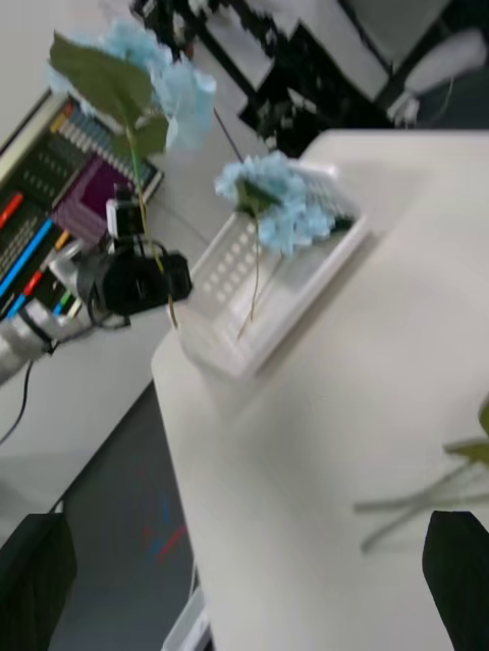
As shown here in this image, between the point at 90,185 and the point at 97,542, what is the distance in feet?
6.669

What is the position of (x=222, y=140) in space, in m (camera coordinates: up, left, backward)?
(1.014, 0.091, -2.169)

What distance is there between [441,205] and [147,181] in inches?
71.93

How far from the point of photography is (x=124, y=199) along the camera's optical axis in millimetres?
470

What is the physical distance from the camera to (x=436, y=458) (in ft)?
1.269

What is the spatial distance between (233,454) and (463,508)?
13.45 inches

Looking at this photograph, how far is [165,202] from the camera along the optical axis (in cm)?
218.1

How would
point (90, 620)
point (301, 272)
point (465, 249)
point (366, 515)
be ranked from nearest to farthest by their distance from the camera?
point (366, 515)
point (465, 249)
point (301, 272)
point (90, 620)

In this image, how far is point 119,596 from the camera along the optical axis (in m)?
1.941

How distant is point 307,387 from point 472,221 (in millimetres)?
301

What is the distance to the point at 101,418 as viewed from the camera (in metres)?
2.803

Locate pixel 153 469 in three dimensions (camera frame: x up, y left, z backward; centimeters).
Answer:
(-81.7, 49.2, -228.5)

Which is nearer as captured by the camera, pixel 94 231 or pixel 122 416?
pixel 94 231

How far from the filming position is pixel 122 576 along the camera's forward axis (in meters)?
2.004

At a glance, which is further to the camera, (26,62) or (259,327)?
(26,62)

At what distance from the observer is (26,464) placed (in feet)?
8.979

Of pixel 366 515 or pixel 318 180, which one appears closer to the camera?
pixel 366 515

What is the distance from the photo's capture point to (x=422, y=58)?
2.148m

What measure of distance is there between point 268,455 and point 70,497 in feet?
9.599

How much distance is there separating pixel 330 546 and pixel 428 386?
0.202m

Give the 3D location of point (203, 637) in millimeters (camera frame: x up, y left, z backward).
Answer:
(-1078, 125, -1371)

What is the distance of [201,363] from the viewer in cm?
63.4

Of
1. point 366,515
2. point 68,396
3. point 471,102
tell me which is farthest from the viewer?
point 68,396
